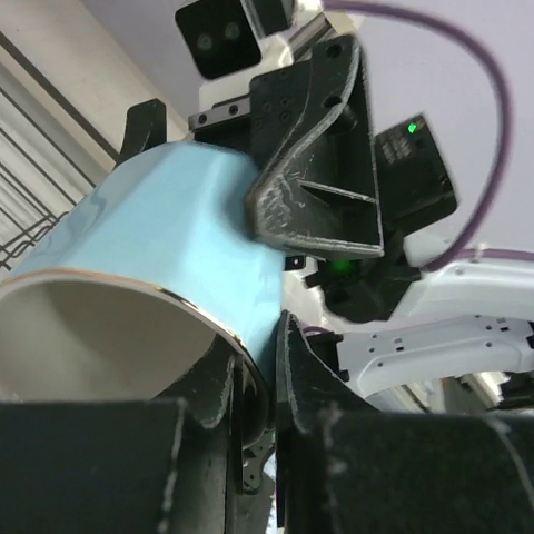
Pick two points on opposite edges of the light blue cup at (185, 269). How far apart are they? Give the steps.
Physical span ≈ 7.9 cm
Edge pixels: (11, 274), (283, 267)
Apparent span = sqrt((283 - 11)^2 + (274 - 267)^2) = 272 px
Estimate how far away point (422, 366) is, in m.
0.455
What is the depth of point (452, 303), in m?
0.363
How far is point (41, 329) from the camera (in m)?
0.130
